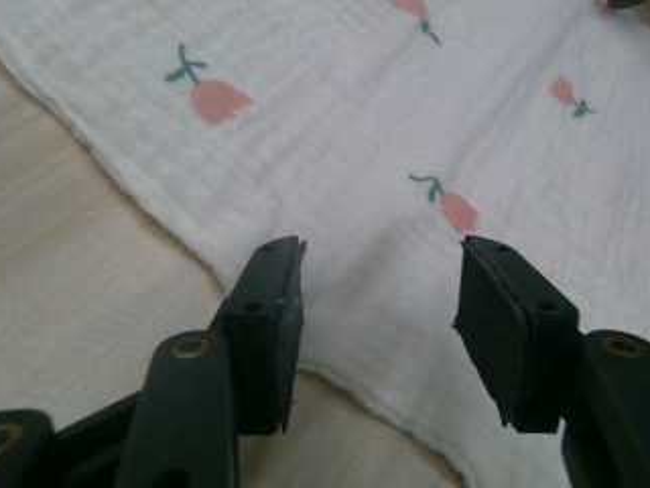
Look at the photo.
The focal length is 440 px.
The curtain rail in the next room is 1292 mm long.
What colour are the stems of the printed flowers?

The stems are green.

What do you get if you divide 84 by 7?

12

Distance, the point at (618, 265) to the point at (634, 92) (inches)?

Around 4.6 inches

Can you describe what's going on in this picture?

A white, crinkly cloth printed with small flowers lies on a pale surface with a wood-like grain. Two dark gripper fingers reach in from the bottom of the view, spread apart over the cloth's edge.

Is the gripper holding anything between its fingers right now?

No, nothing is held

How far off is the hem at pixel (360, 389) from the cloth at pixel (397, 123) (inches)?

Around 3.6 inches

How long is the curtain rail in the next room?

1292 mm

